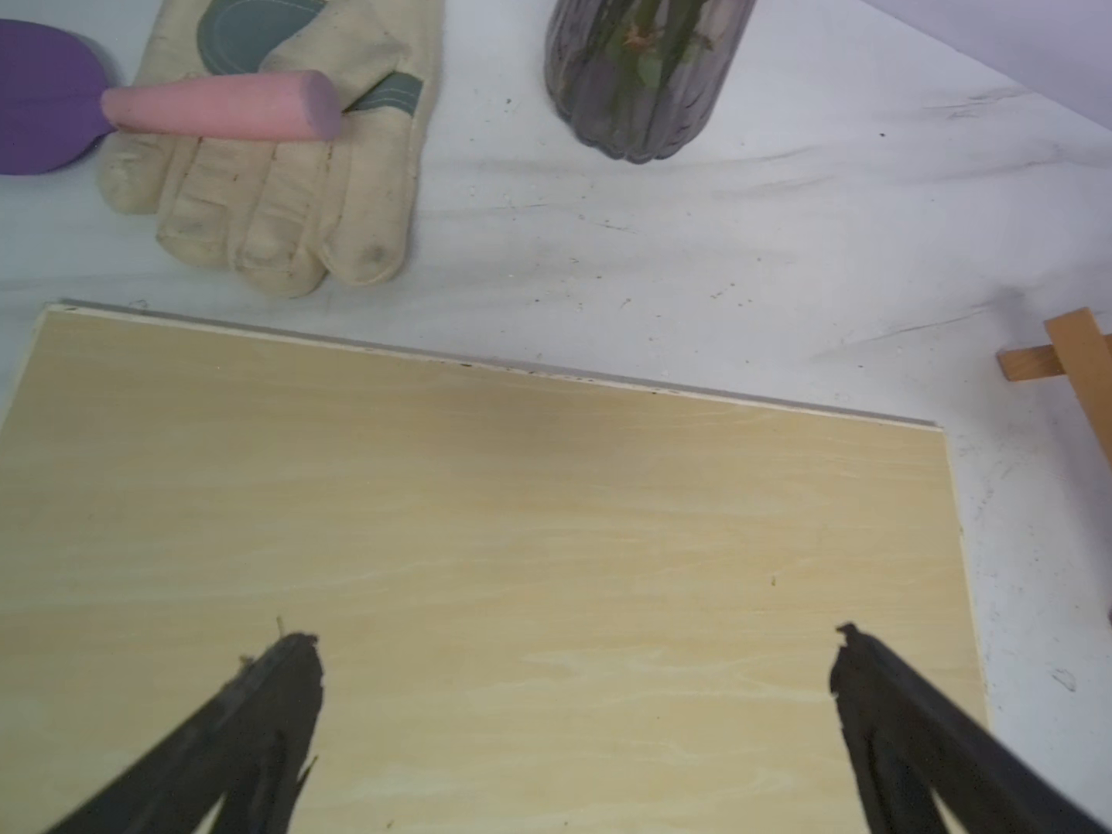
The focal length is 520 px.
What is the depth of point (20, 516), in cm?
19.7
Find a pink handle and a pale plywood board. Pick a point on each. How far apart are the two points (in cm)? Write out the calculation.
Pink handle: pixel (255, 107), depth ≈ 22.9 cm
Pale plywood board: pixel (576, 567), depth ≈ 24.2 cm
Offset across the image ≈ 23.9 cm
Depth offset = 24.2 - 22.9 = 1.3 cm
Straight-line distance = √(offset across the image² + depth offset²) = √(23.9² + 1.3²) = 23.9 cm
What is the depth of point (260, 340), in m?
0.236
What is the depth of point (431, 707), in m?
0.213
